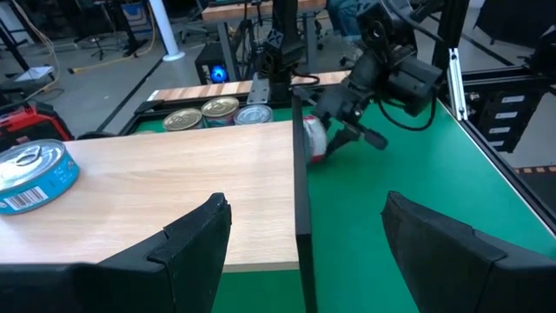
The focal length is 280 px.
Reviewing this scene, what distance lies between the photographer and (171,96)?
0.784 m

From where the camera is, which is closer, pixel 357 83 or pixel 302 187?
pixel 302 187

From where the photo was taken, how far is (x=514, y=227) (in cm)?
36.5

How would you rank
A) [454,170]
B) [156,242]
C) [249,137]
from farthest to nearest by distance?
[454,170]
[249,137]
[156,242]

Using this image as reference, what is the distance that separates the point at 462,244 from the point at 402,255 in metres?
0.028

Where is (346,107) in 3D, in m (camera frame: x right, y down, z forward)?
(0.099, -0.078, 0.426)

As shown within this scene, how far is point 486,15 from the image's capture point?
284.7 cm

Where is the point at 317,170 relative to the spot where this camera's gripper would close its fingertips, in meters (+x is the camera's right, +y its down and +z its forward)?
(0.055, 0.002, 0.393)

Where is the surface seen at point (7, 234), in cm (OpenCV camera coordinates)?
(-25.8, 7.1, 26.3)

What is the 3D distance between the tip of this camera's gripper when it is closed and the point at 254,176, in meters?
0.175

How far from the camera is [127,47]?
3878mm

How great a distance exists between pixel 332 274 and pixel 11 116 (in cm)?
250.5

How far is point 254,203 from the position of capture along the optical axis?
253mm

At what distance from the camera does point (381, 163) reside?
0.497 meters

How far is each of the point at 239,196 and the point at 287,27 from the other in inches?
16.75

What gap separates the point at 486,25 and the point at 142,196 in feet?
12.264

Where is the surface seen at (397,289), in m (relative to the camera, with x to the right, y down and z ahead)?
(0.136, 0.151, 0.325)

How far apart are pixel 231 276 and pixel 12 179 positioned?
0.827 feet

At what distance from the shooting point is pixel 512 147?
696 millimetres

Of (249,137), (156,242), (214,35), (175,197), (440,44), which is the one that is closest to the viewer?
(156,242)

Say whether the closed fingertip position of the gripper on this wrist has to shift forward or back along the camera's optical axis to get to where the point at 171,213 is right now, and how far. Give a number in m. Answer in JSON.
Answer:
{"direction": "forward", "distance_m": 0.149}

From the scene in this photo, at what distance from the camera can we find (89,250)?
23.7 cm

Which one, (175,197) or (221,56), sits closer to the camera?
(175,197)

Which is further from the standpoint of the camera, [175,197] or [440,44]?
[440,44]

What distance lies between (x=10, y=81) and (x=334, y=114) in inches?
160.49

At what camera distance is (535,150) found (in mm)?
1621

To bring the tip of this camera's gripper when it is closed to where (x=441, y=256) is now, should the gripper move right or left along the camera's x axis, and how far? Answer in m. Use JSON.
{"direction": "right", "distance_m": 0.032}
